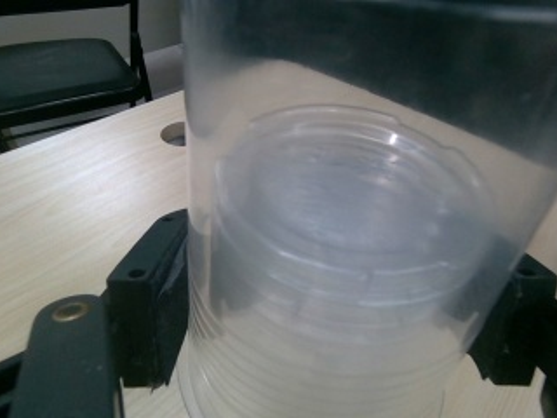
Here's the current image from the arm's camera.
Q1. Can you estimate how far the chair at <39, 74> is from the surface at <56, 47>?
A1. around 16.8 centimeters

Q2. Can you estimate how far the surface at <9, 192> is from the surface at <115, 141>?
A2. around 10.7 centimeters

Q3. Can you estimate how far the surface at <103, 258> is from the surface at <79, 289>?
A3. around 2.9 centimeters

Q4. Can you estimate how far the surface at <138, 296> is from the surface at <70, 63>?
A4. around 117.5 centimeters

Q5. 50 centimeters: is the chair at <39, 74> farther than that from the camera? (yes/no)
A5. yes

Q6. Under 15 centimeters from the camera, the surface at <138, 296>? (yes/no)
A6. yes

